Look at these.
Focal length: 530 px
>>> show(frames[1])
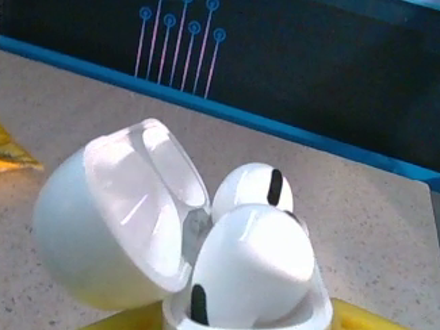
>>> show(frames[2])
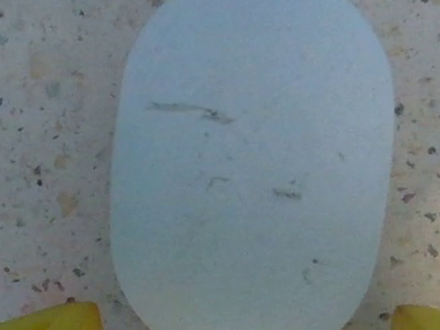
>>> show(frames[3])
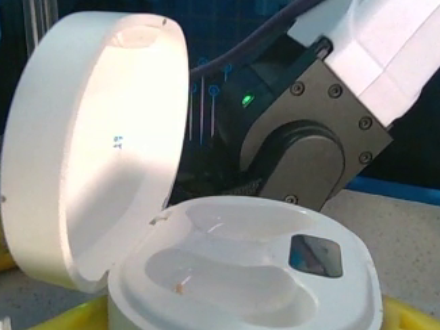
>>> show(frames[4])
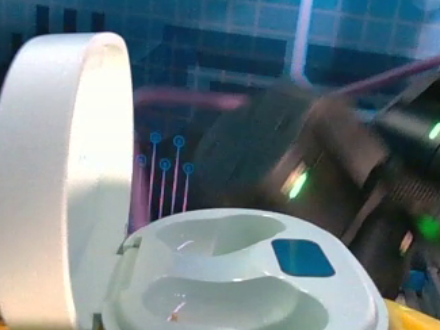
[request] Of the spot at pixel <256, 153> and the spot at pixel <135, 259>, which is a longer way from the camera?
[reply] The spot at pixel <256, 153>
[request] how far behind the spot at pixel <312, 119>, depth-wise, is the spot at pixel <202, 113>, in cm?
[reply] 55.4 centimetres
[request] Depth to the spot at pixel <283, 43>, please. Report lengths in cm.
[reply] 70.9 centimetres
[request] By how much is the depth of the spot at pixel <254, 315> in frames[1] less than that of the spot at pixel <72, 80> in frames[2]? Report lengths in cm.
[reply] 4.0 centimetres
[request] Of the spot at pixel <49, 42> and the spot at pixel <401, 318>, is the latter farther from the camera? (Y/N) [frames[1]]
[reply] N
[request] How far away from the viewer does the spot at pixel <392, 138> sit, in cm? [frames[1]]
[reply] 70.8 centimetres
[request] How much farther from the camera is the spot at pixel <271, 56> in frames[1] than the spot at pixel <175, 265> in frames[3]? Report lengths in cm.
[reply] 63.2 centimetres
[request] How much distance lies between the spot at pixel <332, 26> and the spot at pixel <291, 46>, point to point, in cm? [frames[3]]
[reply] 2.4 centimetres
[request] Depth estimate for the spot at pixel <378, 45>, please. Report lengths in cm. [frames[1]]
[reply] 66.1 centimetres
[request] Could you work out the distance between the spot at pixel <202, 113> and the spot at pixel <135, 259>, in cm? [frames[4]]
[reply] 68.5 centimetres
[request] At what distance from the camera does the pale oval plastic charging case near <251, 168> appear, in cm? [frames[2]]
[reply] 7.5 centimetres
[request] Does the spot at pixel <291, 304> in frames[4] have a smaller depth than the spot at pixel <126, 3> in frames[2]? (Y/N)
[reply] Y
